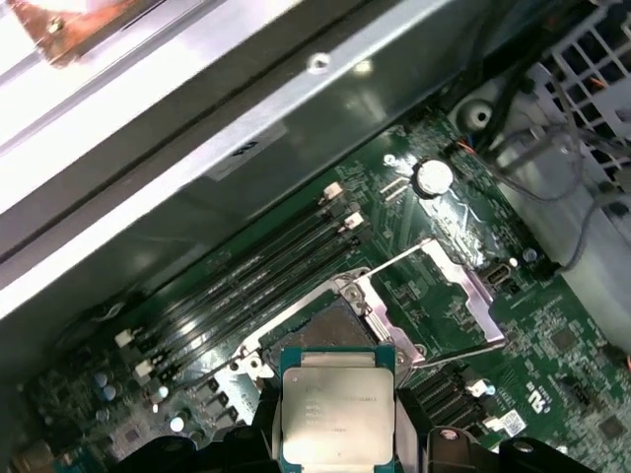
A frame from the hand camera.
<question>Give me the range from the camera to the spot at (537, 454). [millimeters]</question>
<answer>around 95 mm</answer>
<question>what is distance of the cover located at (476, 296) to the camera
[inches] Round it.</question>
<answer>around 7 in</answer>
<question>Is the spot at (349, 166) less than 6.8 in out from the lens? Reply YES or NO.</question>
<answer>NO</answer>
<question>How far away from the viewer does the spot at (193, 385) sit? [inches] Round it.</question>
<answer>around 9 in</answer>
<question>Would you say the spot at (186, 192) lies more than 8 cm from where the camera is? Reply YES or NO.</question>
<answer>YES</answer>
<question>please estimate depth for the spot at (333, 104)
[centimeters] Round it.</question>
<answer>around 14 cm</answer>
